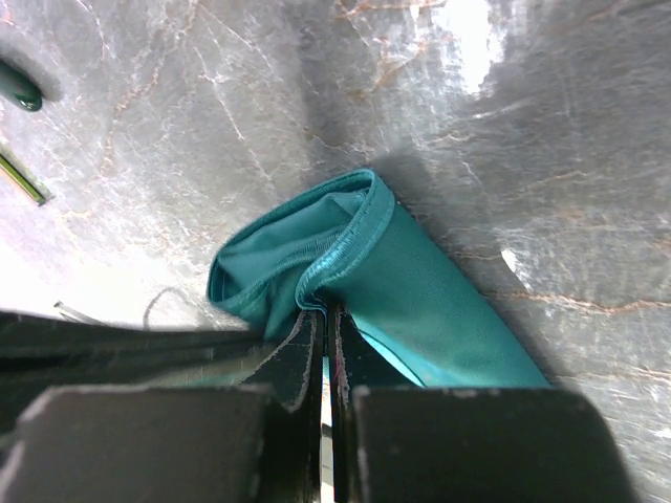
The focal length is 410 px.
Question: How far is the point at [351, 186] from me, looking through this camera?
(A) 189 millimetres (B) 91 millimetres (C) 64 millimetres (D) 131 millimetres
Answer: (D)

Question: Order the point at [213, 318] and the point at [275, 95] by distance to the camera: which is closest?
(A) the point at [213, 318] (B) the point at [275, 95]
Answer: (B)

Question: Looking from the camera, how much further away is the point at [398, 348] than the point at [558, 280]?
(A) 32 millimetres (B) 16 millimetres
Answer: (A)

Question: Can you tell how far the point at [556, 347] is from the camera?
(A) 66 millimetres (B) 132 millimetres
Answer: (B)

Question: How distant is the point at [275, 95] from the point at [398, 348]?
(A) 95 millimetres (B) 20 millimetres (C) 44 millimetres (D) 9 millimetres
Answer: (A)

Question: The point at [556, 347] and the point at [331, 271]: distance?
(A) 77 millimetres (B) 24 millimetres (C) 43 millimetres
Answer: (A)

